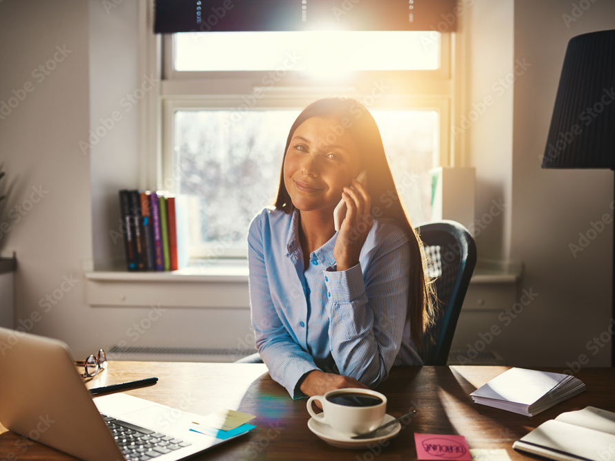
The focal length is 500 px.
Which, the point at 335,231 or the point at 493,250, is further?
the point at 493,250

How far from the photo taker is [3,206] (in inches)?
88.0

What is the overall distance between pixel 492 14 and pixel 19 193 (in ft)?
7.36

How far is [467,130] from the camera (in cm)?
241

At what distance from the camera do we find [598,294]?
7.09ft

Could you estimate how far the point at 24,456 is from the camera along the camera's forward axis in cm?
73

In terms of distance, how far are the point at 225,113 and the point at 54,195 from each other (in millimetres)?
881

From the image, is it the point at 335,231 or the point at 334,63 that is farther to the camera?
the point at 334,63

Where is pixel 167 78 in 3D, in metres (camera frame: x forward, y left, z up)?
(2.52, 0.70, 0.76)

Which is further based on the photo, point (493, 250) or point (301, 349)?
point (493, 250)

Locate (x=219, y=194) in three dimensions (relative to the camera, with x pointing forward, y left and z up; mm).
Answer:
(2522, 440, 180)

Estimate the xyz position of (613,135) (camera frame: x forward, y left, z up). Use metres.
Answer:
(1.56, -0.94, 0.29)

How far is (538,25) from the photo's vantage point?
2108 mm

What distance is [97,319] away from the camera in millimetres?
2261

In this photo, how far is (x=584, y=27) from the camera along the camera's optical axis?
2.11 m

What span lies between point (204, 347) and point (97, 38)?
57.6 inches

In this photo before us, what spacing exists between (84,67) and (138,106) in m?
0.34

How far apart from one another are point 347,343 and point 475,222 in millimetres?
1345

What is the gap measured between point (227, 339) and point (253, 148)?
94cm

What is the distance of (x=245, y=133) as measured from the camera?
8.22 feet

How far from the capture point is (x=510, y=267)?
2.13m
